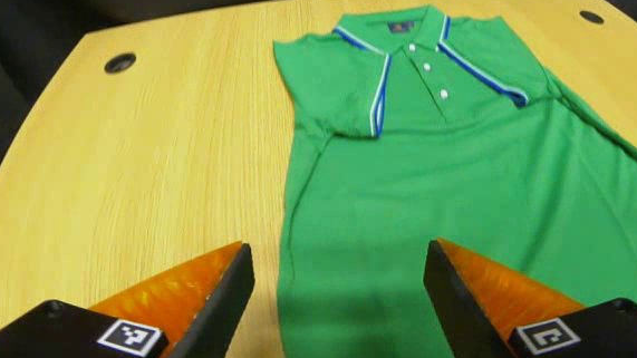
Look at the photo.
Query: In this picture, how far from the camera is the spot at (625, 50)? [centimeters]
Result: About 38.1 cm from the camera.
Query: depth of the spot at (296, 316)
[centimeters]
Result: Looks like 22.3 cm.
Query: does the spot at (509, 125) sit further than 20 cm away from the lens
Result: yes
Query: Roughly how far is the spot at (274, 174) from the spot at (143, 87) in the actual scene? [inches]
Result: They're about 9.2 in apart.
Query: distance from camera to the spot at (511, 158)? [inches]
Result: It's 11.2 in away.
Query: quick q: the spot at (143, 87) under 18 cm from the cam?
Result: no
